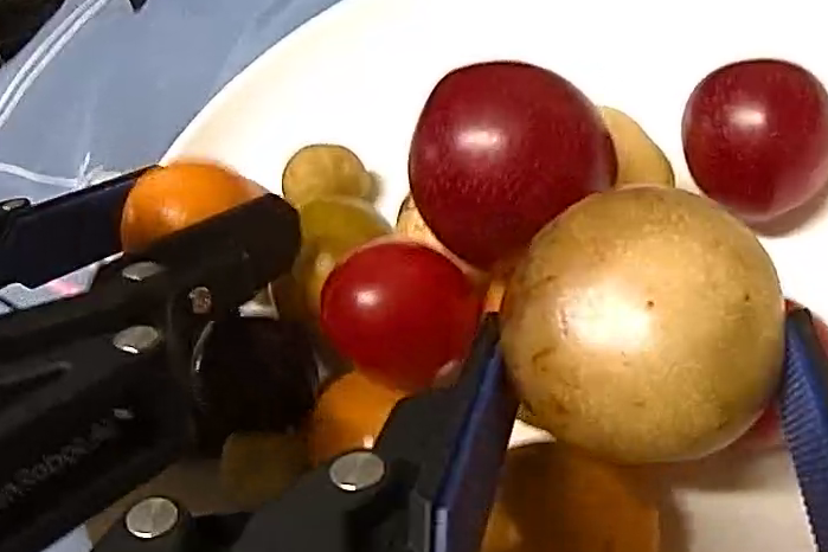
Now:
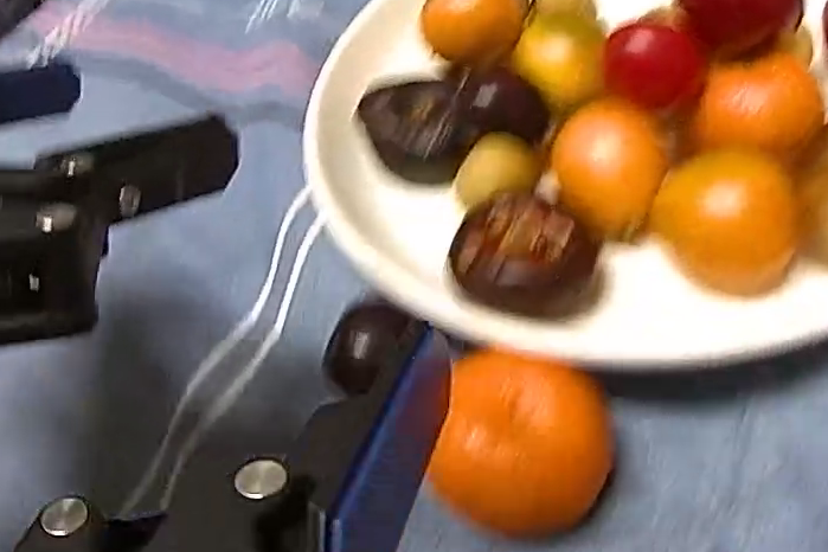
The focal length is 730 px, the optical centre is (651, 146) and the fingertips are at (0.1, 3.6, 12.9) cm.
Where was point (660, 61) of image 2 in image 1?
[391, 314]
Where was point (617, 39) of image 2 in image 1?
[344, 279]
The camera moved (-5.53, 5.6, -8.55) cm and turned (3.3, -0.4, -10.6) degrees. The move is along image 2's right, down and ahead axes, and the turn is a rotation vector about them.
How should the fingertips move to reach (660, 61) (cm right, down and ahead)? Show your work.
In image 1: (391, 314)
Lens distortion: large, but it mostly cancels out here
With the camera's turn undone = (391, 314) rotated by (-3.3, 0.4, 10.6) degrees = (363, 307)
Disparity in x = 363 - 660 = -297 px
Pixels from centre = 363 - 651 = -288 px
Depth = (focal length * move right - pixels from centre * move ahead) / disparity = (730 * (-5.53) - (-288) * (-8.55)) / (-297) = (-4036.9 - 2462.4) / (-297) = -6499.3 / (-297) = 21.9 cm
Right of the camera = (x - centre x) * depth / focal length = (660 - 651) * 21.9 / 730 = 0.3 cm
Down from the camera = (y - centre y) * depth / focal length = (61 - 146) * 21.9 / 730 = -2.5 cm
Offset = (right, down, depth) - fingertips = (0.3, -2.5, 21.9) - (0.1, 3.6, 12.9) = (0.2, -6.1, 9.0) cm
Between the fingers? no
